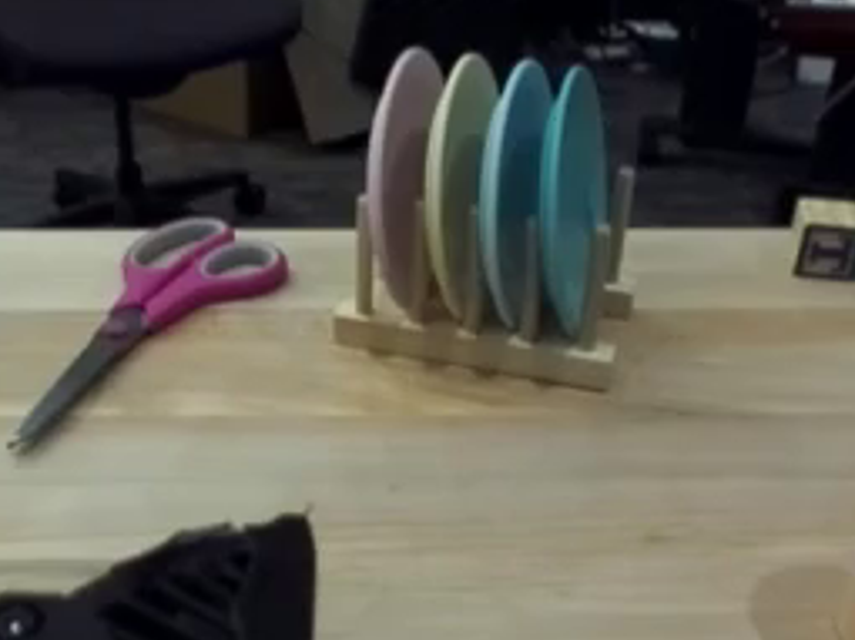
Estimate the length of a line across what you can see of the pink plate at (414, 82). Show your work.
Real size ≈ 10.2 cm
Edge pixels: (388, 290), (411, 47)
Size in pixels = √((411 - 388)² + (290 - 47)²) = 244 px
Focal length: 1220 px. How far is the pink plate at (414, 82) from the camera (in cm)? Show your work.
Depth = focal length · real size / size in pixels = 1220 · 10.2 / 244 = 51.0 cm
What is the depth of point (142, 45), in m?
1.952
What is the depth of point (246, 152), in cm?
291.8
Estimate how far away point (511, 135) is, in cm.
48.2
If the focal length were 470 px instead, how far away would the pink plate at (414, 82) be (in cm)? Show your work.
Depth = focal length · real size / size in pixels = 470 · 10.2 / 244 = 19.6 cm
